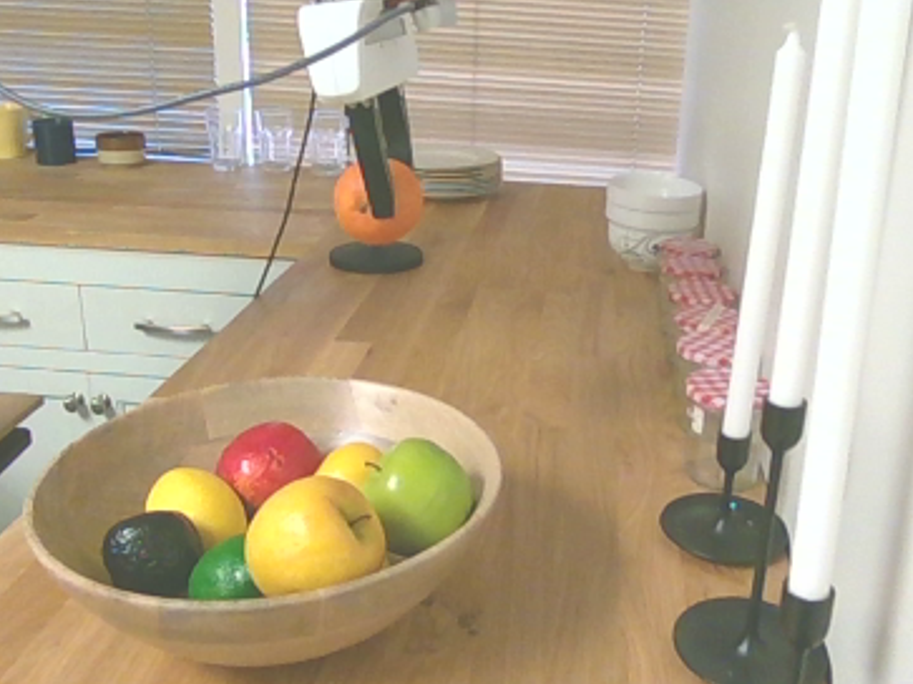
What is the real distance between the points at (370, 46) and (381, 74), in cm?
2.6
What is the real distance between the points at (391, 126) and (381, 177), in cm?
7.5
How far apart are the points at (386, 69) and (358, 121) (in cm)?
5.0
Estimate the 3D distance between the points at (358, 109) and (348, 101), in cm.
1.0
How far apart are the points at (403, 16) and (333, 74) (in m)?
0.175
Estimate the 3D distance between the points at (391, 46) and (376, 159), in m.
0.098
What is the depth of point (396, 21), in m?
0.851
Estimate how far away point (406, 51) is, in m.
0.864
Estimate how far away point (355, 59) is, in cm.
72.1
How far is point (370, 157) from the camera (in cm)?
80.0
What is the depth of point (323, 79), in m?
0.727
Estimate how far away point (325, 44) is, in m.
0.721
